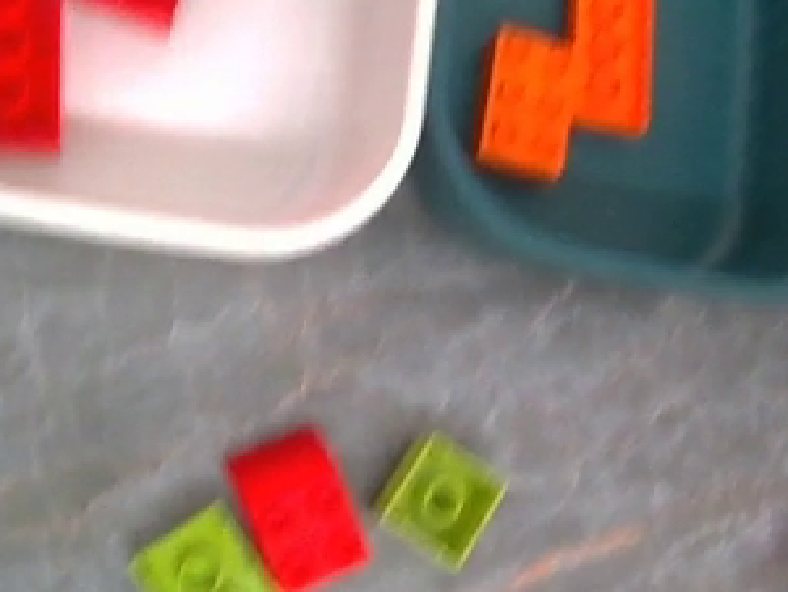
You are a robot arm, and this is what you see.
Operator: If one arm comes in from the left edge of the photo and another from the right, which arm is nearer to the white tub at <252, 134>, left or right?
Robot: left
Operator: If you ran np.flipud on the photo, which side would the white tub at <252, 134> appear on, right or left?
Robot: left
